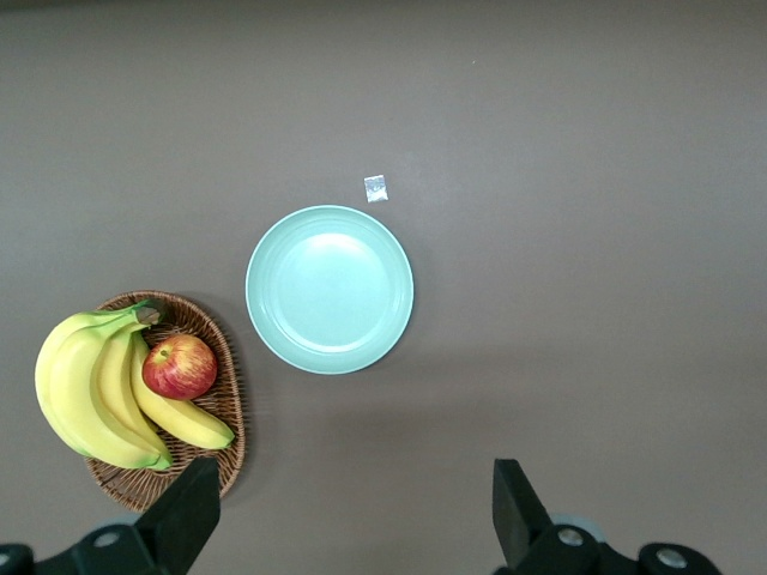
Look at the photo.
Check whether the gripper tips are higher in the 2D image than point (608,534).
yes
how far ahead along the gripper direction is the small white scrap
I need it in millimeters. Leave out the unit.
406
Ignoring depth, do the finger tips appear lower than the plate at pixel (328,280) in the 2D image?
yes
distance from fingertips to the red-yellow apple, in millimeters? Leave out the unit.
412
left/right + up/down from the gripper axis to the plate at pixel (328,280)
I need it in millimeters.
60 left / 42 up
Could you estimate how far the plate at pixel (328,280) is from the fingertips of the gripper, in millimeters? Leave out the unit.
407
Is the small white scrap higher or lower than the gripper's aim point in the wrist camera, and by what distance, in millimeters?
156 up
